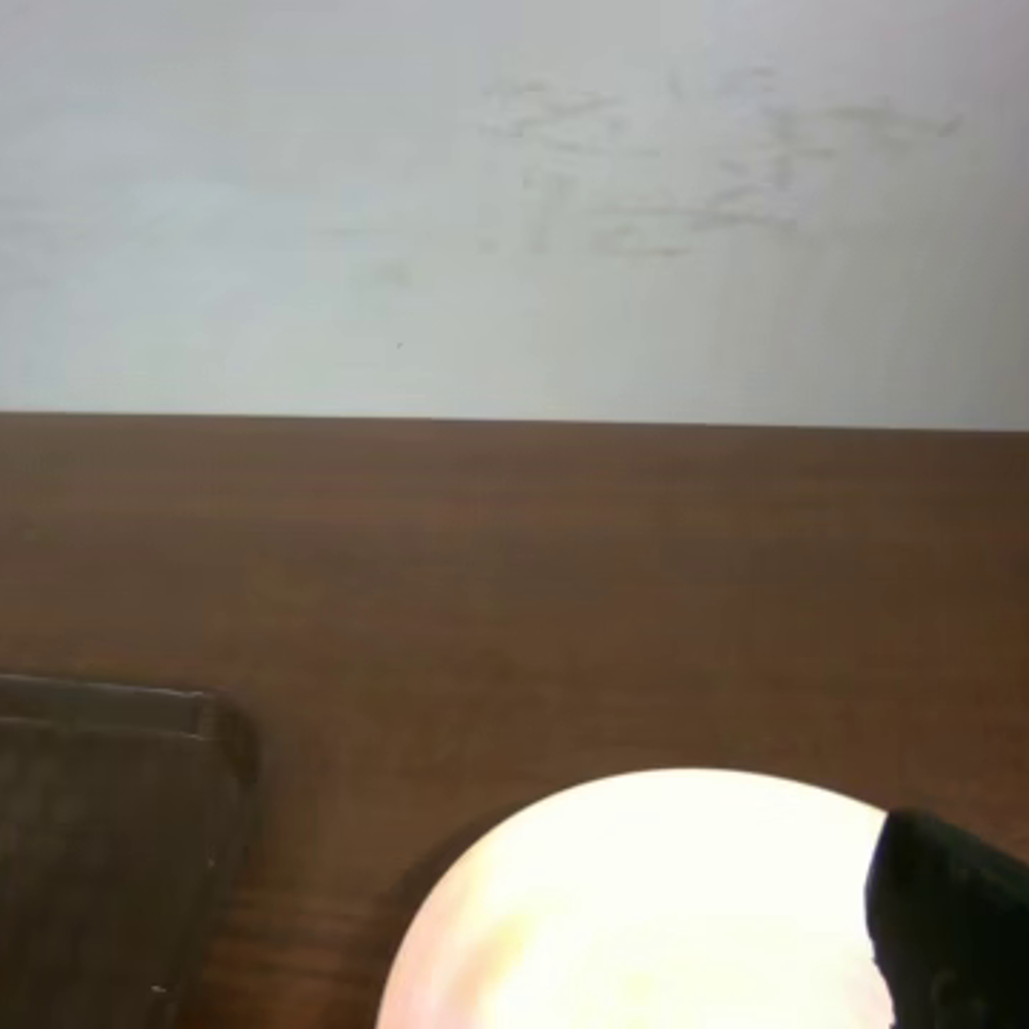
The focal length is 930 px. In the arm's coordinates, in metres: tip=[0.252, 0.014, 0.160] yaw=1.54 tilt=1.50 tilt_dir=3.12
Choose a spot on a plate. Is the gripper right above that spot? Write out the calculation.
Plate: pixel (661, 901)
Going straight down, the gripper lands: below the image
Offset right in the image ≈ 0.067 m
Offset up in the image ≈ 0.127 m
Image right, in the arm's axes = (cos(yaw), sin(yaw)) = (cos(1.54), sin(1.54)) = (0.031, 1.000)
Image up, in the arm's axes = (-sin(yaw), cos(yaw)) = (-1.000, 0.031)
Move = offset right × image right + offset up × image up = 0.067 × (0.031, 1.000) + 0.127 × (-1.000, 0.031) = (-0.125, 0.071) m
Target = tip + move = (0.252, 0.014) + (-0.125, 0.071) = (0.127, 0.085) m
Distance to move = √((-0.125)² + 0.071²) = 0.144 m
Lined up (within 0.02 m)? 0.144 ≥ 0.02, so no
